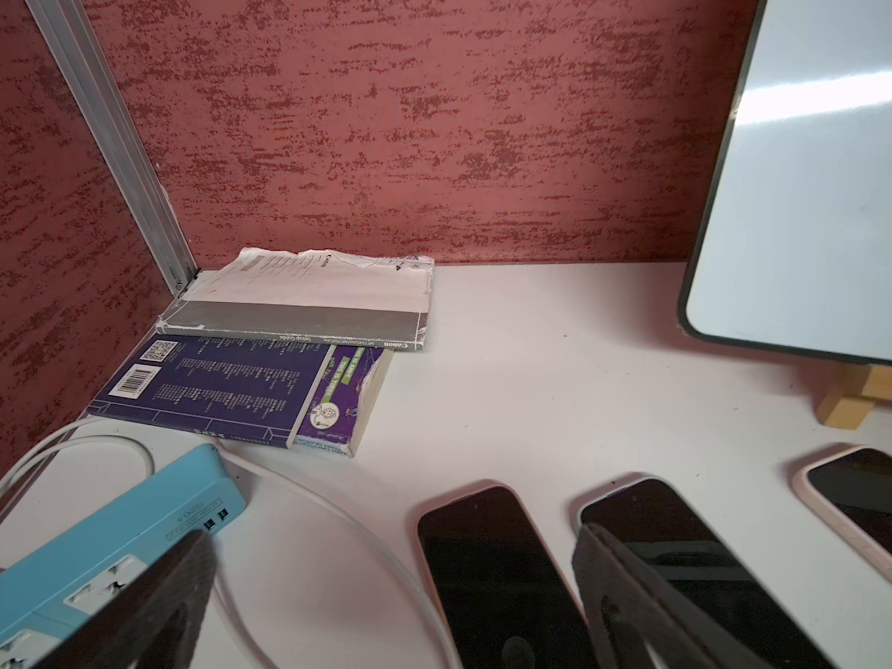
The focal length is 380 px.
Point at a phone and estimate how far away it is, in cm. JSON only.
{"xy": [511, 611], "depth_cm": 20.6}
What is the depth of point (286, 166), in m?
0.462
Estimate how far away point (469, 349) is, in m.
0.371
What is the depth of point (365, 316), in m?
0.357
